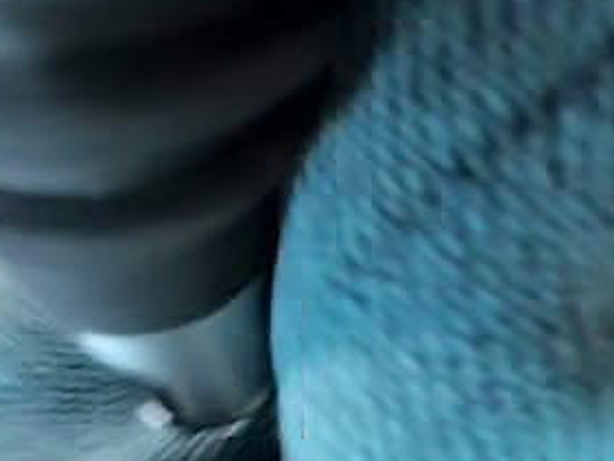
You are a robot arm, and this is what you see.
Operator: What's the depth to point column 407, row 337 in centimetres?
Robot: 6.4 centimeters
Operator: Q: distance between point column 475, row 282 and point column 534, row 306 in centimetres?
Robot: 0.6 centimeters
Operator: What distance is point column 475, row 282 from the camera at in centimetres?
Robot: 6.1 centimeters
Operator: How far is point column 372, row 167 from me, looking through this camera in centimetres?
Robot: 6.4 centimeters
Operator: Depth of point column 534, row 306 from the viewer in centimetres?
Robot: 6.0 centimeters
